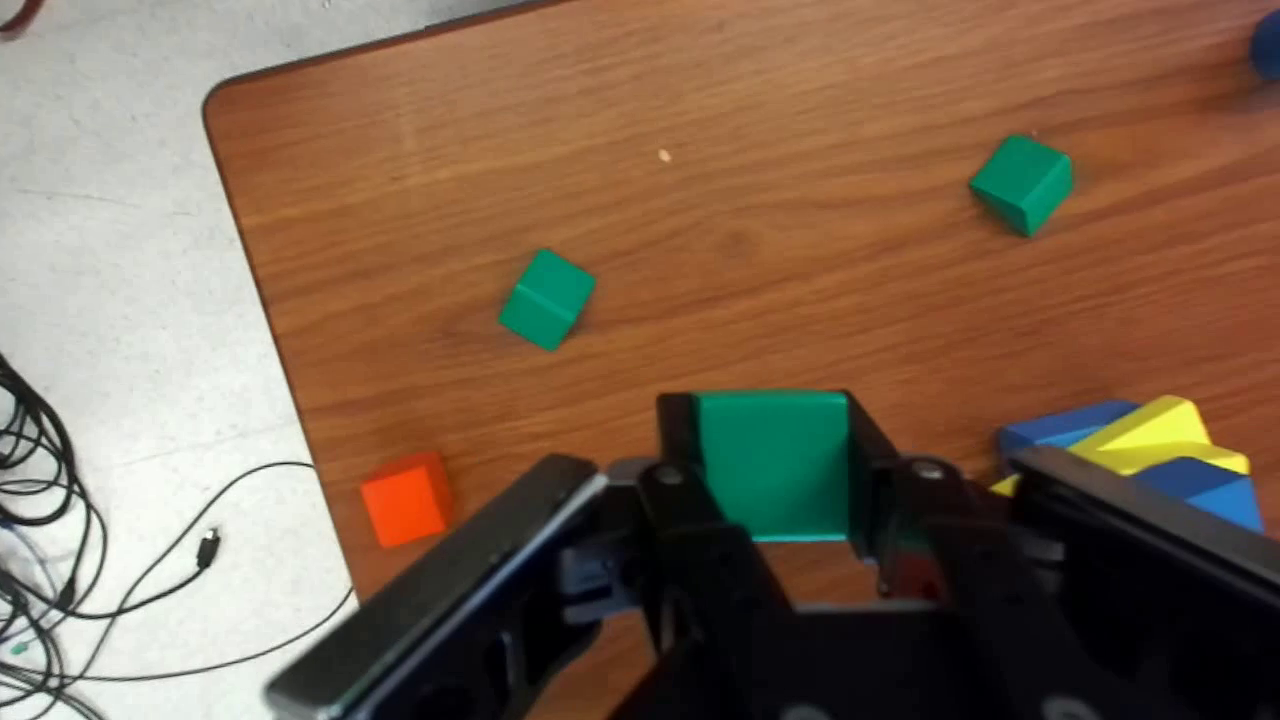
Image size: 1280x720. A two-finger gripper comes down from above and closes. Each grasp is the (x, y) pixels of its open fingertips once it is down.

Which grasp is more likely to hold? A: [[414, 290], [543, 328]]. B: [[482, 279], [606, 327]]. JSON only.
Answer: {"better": "B", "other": "finger_hits_object"}

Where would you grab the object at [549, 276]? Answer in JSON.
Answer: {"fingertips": [[498, 269], [596, 329]]}

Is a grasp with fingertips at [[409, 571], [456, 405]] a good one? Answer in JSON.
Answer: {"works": true}

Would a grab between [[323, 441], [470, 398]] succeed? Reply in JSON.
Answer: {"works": false, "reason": "misses"}

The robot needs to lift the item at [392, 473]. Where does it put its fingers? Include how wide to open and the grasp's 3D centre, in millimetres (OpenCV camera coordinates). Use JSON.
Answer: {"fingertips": [[348, 509], [489, 467]], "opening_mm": 68, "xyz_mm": [-102, 59, 340]}

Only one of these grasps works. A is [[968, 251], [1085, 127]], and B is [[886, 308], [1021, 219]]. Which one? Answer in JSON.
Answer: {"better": "A", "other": "finger_hits_object"}

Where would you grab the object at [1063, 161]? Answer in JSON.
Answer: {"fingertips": [[990, 234], [1053, 139]]}

